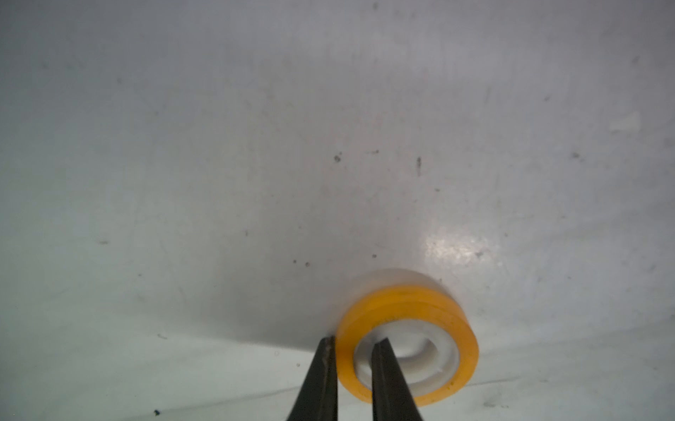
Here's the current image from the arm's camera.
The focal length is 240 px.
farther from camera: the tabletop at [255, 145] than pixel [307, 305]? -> no
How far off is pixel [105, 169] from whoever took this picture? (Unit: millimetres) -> Roughly 69 mm from the viewpoint.
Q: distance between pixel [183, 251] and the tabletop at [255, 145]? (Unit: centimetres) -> Around 4.3 cm.
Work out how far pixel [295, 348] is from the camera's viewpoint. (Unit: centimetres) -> The camera is 9.7 cm from pixel [295, 348].
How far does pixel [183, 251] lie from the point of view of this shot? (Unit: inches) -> Somewhere near 3.1 in.
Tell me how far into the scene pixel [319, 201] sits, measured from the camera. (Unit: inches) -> About 2.8 in from the camera.
